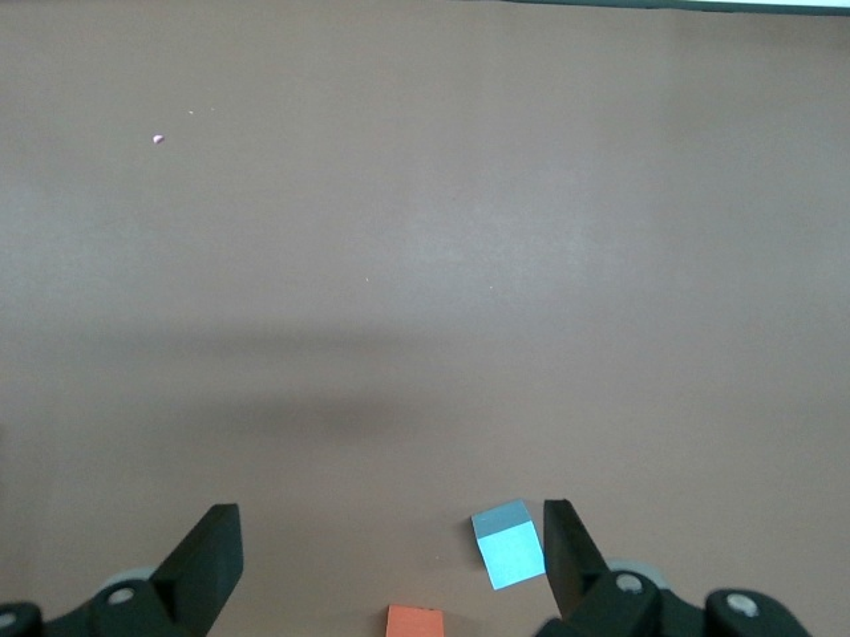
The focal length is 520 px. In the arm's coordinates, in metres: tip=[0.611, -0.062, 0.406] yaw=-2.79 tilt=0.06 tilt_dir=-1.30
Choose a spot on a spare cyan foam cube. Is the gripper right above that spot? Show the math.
Spare cyan foam cube: pixel (508, 544)
Where the gripper would land: (413, 355)
Gap right in the image: about 0.096 m
Gap up in the image: about -0.193 m
Image right, in the arm's axes = (cos(yaw), sin(yaw)) = (cos(-2.79), sin(-2.79)) = (-0.939, -0.344)
Image up, in the arm's axes = (-sin(yaw), cos(yaw)) = (0.344, -0.939)
Move = gap right * image right + gap up * image up = 0.096 * (-0.939, -0.344) + (-0.193) * (0.344, -0.939) = (-0.157, 0.148) m
Target = tip + move = (0.611, -0.062) + (-0.157, 0.148) = (0.454, 0.086) m
Length of the move = sqrt((-0.157)^2 + 0.148^2) = 0.216 m
Lined up (within 0.02 m)? 0.216 >= 0.02, so no
